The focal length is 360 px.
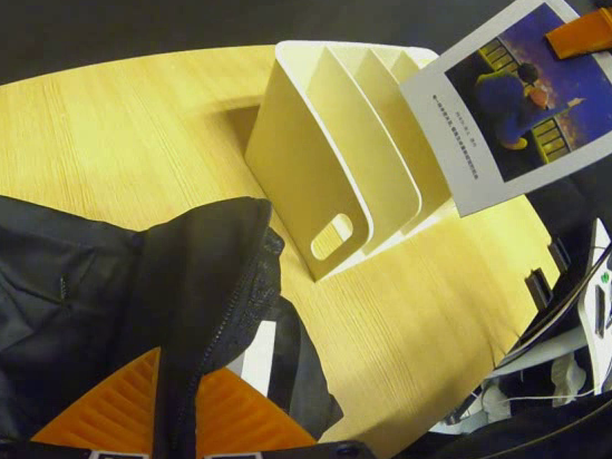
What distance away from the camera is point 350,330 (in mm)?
431

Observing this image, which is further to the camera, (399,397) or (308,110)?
(399,397)

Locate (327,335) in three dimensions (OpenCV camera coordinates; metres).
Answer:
(0.033, 0.141, 0.414)

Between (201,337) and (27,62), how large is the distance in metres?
0.558

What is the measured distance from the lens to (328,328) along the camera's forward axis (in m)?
0.419

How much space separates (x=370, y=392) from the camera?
0.404 metres

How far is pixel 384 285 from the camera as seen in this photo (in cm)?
48.3

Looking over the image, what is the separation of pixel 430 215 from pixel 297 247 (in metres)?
0.187

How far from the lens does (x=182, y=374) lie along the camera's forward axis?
10.9cm

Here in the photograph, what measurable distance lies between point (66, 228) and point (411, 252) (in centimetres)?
46.6

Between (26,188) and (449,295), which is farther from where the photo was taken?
(449,295)

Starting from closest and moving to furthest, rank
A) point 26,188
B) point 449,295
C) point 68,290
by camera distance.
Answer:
point 68,290, point 26,188, point 449,295

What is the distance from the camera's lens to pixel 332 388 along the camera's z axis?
1.268 ft

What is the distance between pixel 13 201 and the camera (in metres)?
0.263

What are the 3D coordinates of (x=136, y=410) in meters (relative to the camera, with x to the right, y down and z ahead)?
(-0.045, 0.063, 0.085)

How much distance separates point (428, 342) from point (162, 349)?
0.444 metres

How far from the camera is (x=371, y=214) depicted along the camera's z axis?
0.425 meters

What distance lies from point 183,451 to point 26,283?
0.285 metres

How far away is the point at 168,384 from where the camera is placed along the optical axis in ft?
0.336

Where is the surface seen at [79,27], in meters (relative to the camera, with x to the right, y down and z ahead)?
(-0.295, -0.345, 0.363)

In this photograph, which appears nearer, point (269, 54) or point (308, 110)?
point (308, 110)

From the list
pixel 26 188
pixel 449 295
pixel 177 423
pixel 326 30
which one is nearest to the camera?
pixel 177 423

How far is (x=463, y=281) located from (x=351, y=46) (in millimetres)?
428
